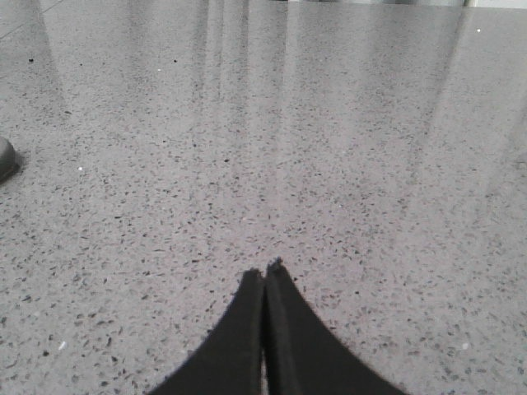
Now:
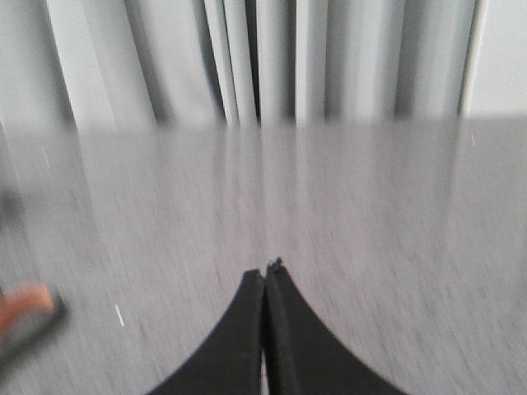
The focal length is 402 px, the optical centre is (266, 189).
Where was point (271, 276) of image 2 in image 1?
on the gripper
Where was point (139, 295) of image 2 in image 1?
[106, 157]
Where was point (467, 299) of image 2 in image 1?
[460, 178]
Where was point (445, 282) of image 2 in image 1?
[438, 162]
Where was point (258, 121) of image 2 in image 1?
out of view
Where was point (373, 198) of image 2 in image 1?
[368, 77]
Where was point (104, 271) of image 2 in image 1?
[66, 131]
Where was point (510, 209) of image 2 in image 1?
[512, 96]
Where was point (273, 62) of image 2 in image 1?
out of view
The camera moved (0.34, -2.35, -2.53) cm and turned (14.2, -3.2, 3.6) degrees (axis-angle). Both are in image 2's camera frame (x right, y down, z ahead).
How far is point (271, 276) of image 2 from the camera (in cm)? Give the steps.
In image 1: it moves with the camera, so can't triangulate
Estimated depth ≈ 10.7 cm
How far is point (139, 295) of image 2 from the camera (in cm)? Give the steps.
In image 1: (106, 157)
Lens distortion: small
Without the rotation = (106, 157) rotated by (-14.2, 3.2, -3.6) degrees = (131, 266)
Shift in y = 266 - 295 = -29 px
Pixels from centre = 266 - 189 = 77 px
Depth = (focal length · move down - pixels from centre · move ahead) / shift = (402 · (-2.35) - 77 · (-2.53)) / (-29) = (-944.7 - (-194.81)) / (-29) = -749.89 / (-29) = 25.9 cm
